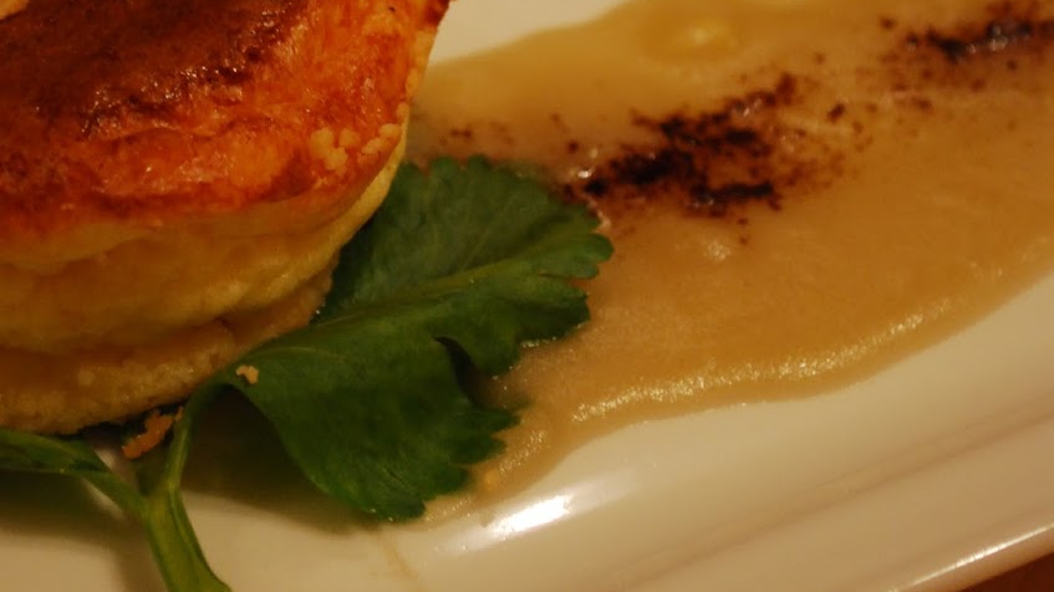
Input: From this vantage point, how far off is the green parsley leaf seen at [417, 333]? I need it in cm. No need to be exact. Leave out the unit.
Output: 30
Input: distance between the spot at pixel [835, 353] and the green parsley leaf seen at [417, 333]? I need it in cm. No need to be exact. Leave out the unit.
Output: 5
Input: Straight-line distance, the spot at pixel [836, 539] to the spot at pixel [584, 452]? I need it in cm. No need to be exact. Leave out the unit.
Output: 3
Input: depth from camera for the spot at pixel [835, 353]
I need it in cm. No need to be exact. Leave out the unit.
Output: 31
Input: Could you estimate how far the spot at pixel [29, 276] is from the camera? I need it in cm. No need to be exact. Leave out the unit.
Output: 29
Input: Camera-to-spot at pixel [836, 539] range? I need it in cm. No need to be exact. Leave out the unit.
Output: 29
Input: Depth to the spot at pixel [584, 452], please. I need it in cm. No need to be exact. Leave out the unit.
Output: 30
